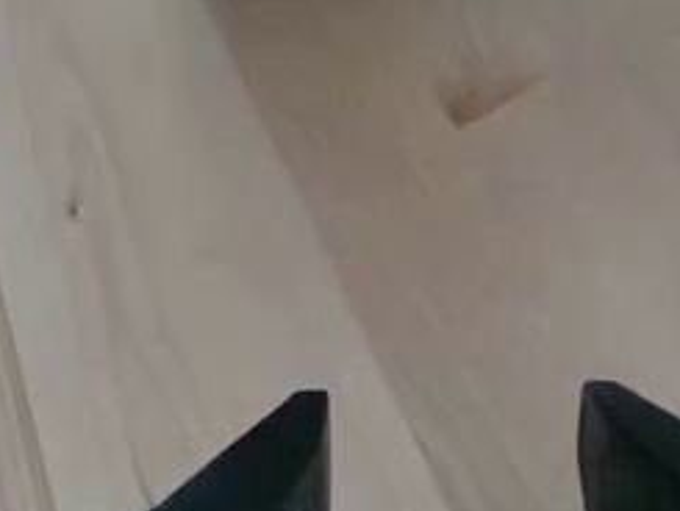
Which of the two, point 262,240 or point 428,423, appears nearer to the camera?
point 428,423

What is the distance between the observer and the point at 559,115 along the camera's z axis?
233mm

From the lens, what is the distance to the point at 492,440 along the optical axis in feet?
0.670

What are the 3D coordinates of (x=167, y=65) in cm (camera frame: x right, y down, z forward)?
(-5.4, -6.0, 29.0)

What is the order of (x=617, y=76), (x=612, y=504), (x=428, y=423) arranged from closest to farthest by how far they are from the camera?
(x=612, y=504) → (x=428, y=423) → (x=617, y=76)

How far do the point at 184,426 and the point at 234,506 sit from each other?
165mm

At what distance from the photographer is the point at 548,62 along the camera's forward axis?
242 mm

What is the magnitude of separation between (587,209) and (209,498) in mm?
165

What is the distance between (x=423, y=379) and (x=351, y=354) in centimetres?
2.0

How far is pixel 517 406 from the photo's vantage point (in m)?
0.205

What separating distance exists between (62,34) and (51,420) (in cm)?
13.8

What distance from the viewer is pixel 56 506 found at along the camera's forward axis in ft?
0.776

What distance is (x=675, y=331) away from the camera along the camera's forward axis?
0.656ft

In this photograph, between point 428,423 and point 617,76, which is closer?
point 428,423

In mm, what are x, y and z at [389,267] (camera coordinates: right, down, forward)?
(13, 3, 232)

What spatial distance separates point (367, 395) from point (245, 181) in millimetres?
76

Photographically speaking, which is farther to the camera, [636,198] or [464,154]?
[464,154]

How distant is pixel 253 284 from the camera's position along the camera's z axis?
0.800 feet

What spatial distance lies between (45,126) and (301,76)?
0.090 m

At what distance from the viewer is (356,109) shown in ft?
0.842

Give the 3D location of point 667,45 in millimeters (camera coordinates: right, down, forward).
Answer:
(85, -54, 231)

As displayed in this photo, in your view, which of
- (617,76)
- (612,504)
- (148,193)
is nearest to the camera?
(612,504)

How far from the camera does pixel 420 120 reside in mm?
247
